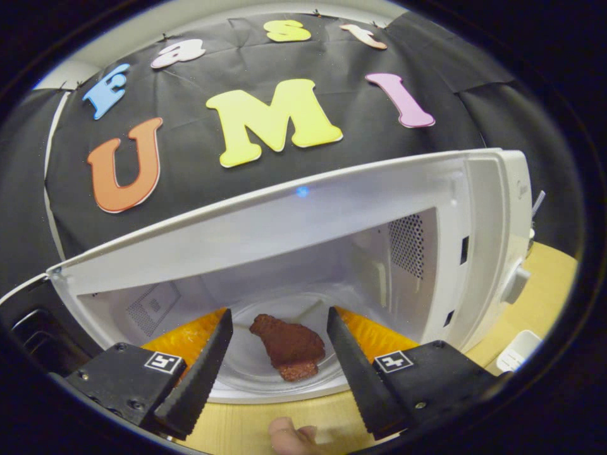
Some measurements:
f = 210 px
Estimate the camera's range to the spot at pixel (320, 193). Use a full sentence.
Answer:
Judging by eye, the spot at pixel (320, 193) is 8.9 centimeters from the camera.
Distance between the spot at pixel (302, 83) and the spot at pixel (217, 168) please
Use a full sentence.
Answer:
In the real scene, the spot at pixel (302, 83) and the spot at pixel (217, 168) are separated by 41.3 centimeters, point to point.
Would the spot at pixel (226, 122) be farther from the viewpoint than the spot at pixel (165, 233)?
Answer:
yes
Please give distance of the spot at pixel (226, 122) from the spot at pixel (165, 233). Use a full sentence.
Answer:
The spot at pixel (226, 122) and the spot at pixel (165, 233) sit about 53.8 centimeters from each other.
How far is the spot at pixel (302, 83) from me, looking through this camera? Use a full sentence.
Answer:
Along the camera's viewing axis, the spot at pixel (302, 83) is 48.7 centimeters out.
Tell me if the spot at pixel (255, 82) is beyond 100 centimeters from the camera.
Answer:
no
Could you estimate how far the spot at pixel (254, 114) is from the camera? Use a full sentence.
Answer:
In camera coordinates, the spot at pixel (254, 114) has a depth of 48.0 centimeters.
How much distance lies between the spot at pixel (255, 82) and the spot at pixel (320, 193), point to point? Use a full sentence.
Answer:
The spot at pixel (255, 82) and the spot at pixel (320, 193) are 64.2 centimeters apart.
